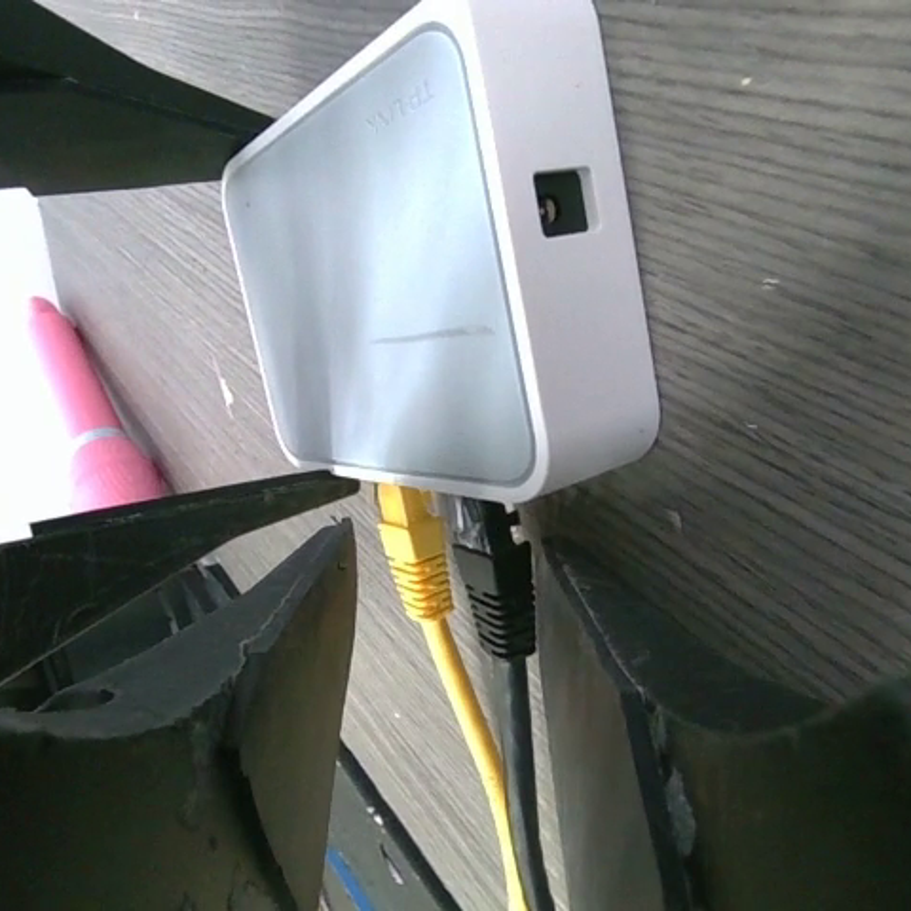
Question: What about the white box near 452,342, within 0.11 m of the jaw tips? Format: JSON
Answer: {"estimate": true}

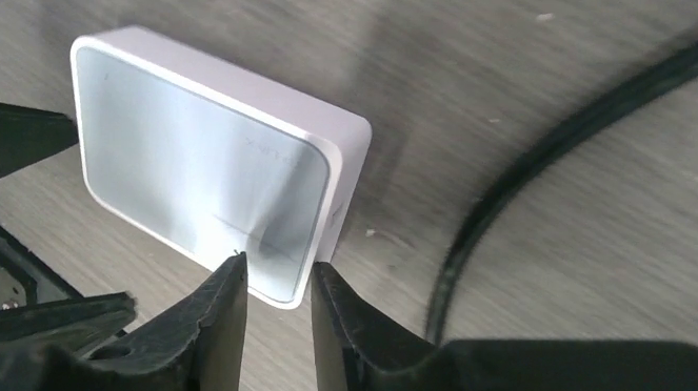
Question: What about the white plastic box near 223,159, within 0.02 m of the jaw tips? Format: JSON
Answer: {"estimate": false}

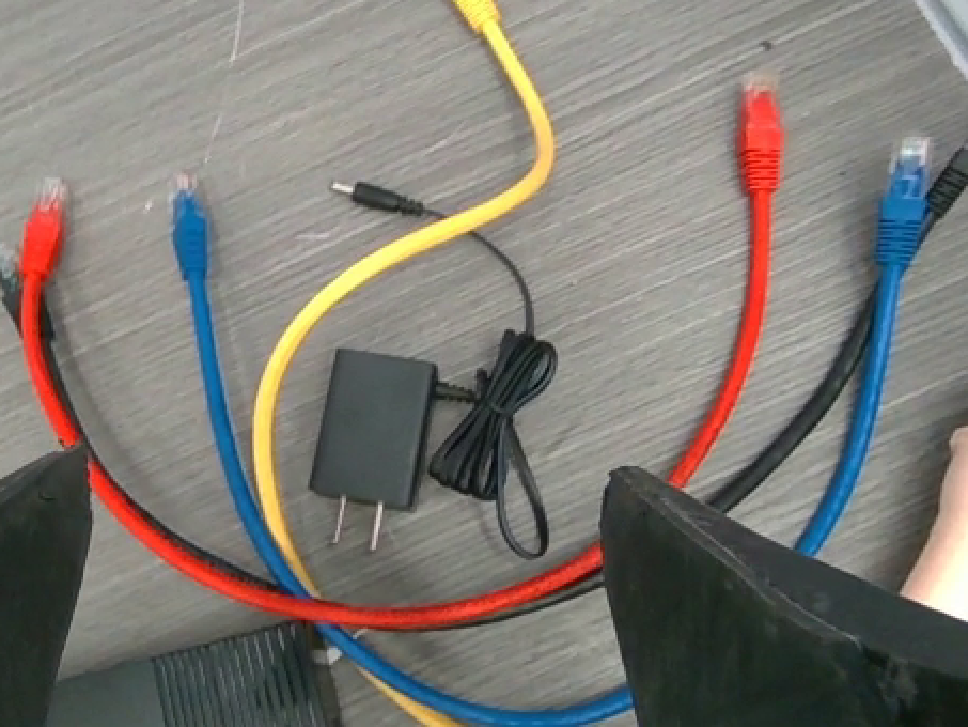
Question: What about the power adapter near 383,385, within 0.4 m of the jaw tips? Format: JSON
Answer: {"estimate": true}

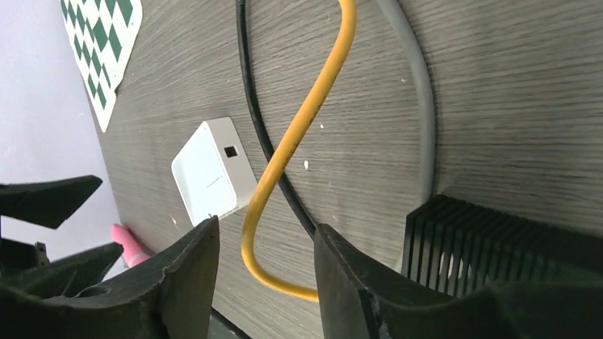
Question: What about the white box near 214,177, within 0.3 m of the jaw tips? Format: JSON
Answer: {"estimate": true}

